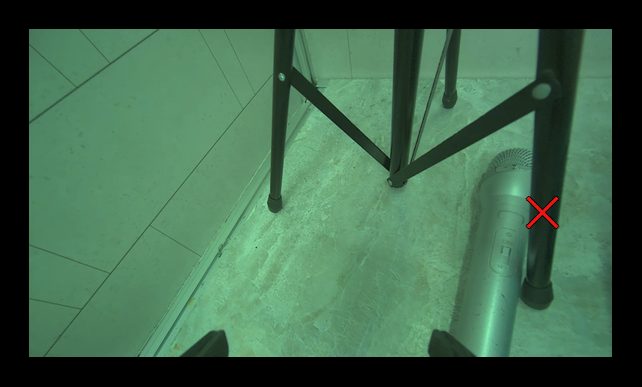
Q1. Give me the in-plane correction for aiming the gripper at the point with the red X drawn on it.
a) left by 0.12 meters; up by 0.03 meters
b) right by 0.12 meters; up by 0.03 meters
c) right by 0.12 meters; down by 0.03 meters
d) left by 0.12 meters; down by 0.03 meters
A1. b

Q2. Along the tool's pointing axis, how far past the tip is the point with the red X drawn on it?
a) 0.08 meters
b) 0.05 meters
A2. b

